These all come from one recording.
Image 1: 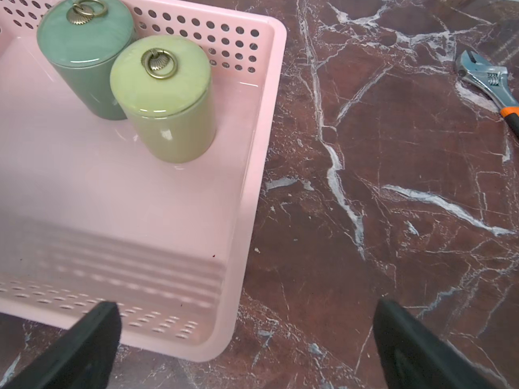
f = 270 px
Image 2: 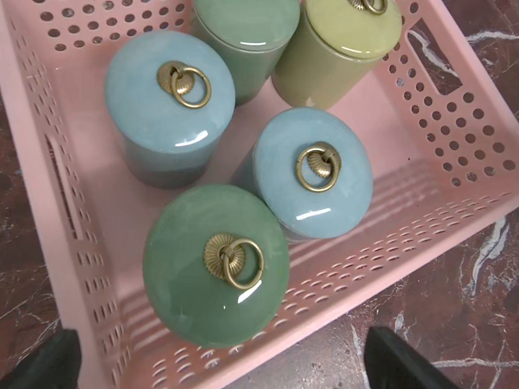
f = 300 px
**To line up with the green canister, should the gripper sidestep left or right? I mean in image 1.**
left

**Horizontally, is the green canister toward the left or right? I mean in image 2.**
right

